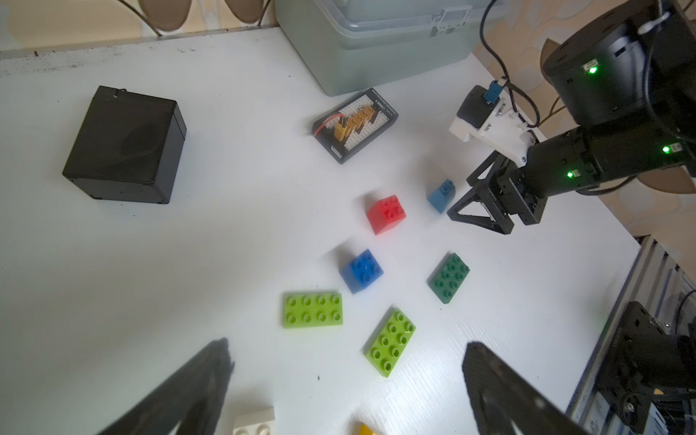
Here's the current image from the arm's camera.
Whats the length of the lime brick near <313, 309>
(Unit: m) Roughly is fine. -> Probably 0.06 metres.
